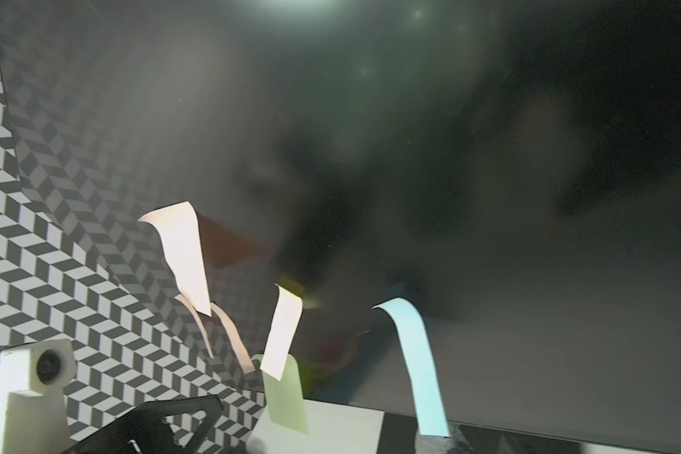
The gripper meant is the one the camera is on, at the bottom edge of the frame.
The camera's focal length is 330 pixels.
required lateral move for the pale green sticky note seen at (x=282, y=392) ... left
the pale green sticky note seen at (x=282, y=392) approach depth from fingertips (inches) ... 6.4
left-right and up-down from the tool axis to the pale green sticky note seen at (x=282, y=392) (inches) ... 2.2 left, then 6.0 down
